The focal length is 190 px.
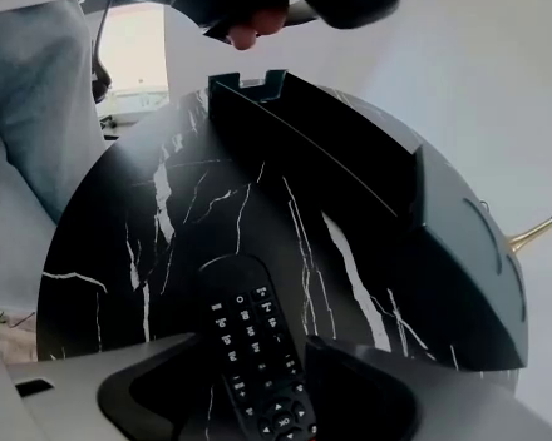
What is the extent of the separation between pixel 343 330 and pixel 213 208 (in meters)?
0.137

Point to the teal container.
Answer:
[383, 197]

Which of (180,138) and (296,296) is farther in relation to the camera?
(180,138)

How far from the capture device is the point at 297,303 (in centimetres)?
12.5

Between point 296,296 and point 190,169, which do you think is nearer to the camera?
point 296,296

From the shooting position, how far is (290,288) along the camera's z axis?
0.130 metres

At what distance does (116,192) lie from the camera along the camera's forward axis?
130 mm

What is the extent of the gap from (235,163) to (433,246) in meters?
0.175

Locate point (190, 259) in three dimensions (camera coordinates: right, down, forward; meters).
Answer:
(-0.059, 0.026, 0.120)

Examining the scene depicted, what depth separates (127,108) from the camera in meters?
1.154

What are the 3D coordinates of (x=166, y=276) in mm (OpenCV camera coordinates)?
(-73, 36, 110)

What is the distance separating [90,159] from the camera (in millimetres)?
140

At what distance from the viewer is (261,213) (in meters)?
0.157

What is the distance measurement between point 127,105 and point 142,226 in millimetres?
1783

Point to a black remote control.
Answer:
(275, 409)

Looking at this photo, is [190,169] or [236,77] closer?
[190,169]

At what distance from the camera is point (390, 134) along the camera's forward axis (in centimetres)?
34.9

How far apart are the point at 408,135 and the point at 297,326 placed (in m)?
0.486

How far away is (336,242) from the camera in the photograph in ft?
0.536
